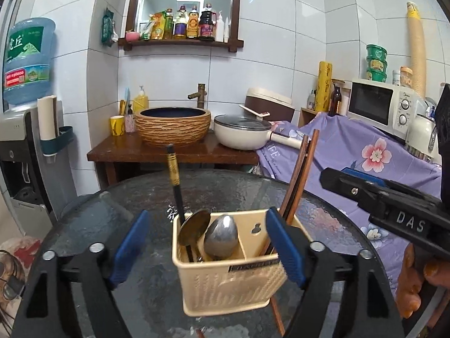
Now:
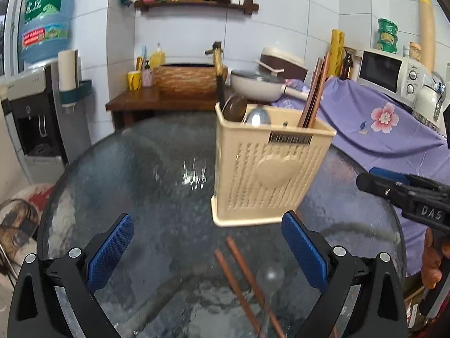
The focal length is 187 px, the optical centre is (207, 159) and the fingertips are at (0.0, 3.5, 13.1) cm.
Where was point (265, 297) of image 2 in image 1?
out of view
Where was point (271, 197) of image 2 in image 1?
[239, 298]
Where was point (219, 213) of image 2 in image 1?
[188, 307]
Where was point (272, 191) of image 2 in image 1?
[239, 295]
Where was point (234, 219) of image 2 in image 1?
[205, 311]
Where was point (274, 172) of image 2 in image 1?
[239, 286]
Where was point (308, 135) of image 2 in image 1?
[274, 259]
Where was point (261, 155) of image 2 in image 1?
[222, 279]
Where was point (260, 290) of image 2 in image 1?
out of view
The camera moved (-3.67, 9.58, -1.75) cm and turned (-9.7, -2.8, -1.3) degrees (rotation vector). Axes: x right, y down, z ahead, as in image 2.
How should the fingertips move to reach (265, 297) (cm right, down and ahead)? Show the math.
Same point in image 1: out of view, so can't triangulate
Depth by eye ≈ 16.7 cm
Right of the camera ≈ 6.7 cm
Down from the camera ≈ 16.1 cm
Offset = (right, down, depth) - fingertips = (6.7, 16.1, 16.7) - (0.0, 3.5, 13.1) = (6.7, 12.6, 3.6) cm
Is that point where the fingertips would close? no
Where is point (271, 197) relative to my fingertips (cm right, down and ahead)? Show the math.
Same point in image 1: (239, 298)
Lens distortion: too large to triangulate
Depth by eye ≈ 23.7 cm
Right of the camera ≈ 8.5 cm
Down from the camera ≈ 5.1 cm
Offset = (right, down, depth) - fingertips = (8.5, 5.1, 23.7) - (0.0, 3.5, 13.1) = (8.5, 1.6, 10.6) cm
Is that point where the fingertips would close? no
